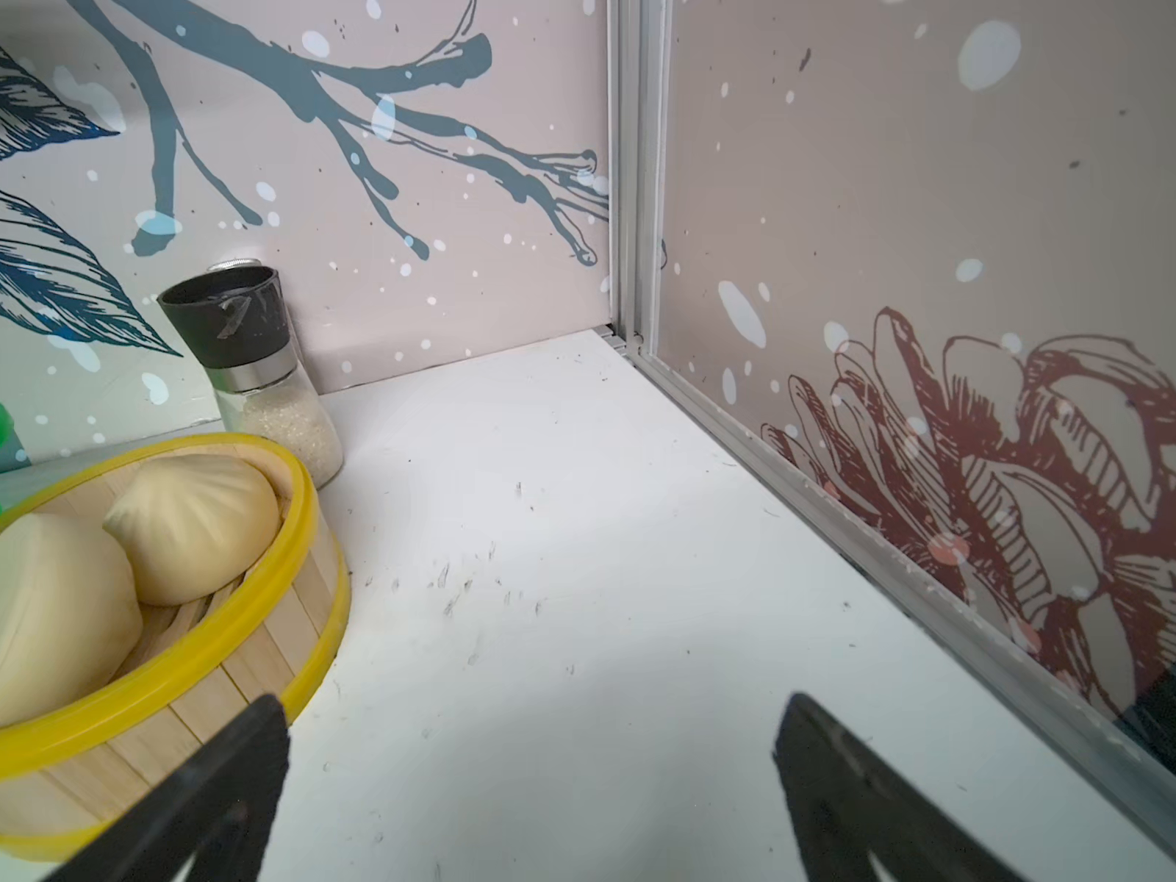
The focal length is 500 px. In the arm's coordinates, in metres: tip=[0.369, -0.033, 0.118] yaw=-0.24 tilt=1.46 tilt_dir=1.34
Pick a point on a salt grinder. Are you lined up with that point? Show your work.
Salt grinder: at (258, 365)
Where the gripper would land if lowered straight down: below the picture
Error right in the picture ≈ -0.157 m
Error up in the picture ≈ 0.205 m
Picture right, in the arm's axes = (cos(yaw), sin(yaw)) = (cos(-0.24), sin(-0.24)) = (0.971, -0.238)
Picture up, in the arm's axes = (-sin(yaw), cos(yaw)) = (0.238, 0.971)
Move = error right * picture right + error up * picture up = -0.157 * (0.971, -0.238) + 0.205 * (0.238, 0.971) = (-0.104, 0.236) m
Goal = tip + move = (0.369, -0.033) + (-0.104, 0.236) = (0.265, 0.203) m
Length of the move = sqrt((-0.104)^2 + 0.236^2) = 0.258 m
Lined up (within 0.02 m)? 0.258 >= 0.02, so no
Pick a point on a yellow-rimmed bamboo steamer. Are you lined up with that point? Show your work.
Yellow-rimmed bamboo steamer: at (293, 671)
Where the gripper would land if lowered straight down: below the picture
Error right in the picture ≈ -0.106 m
Error up in the picture ≈ 0.073 m
Picture right, in the arm's axes = (cos(yaw), sin(yaw)) = (cos(-0.24), sin(-0.24)) = (0.971, -0.238)
Picture up, in the arm's axes = (-sin(yaw), cos(yaw)) = (0.238, 0.971)
Move = error right * picture right + error up * picture up = -0.106 * (0.971, -0.238) + 0.073 * (0.238, 0.971) = (-0.086, 0.096) m
Goal = tip + move = (0.369, -0.033) + (-0.086, 0.096) = (0.283, 0.063) m
Length of the move = sqrt((-0.086)^2 + 0.096^2) = 0.129 m
Lined up (within 0.02 m)? 0.129 >= 0.02, so no
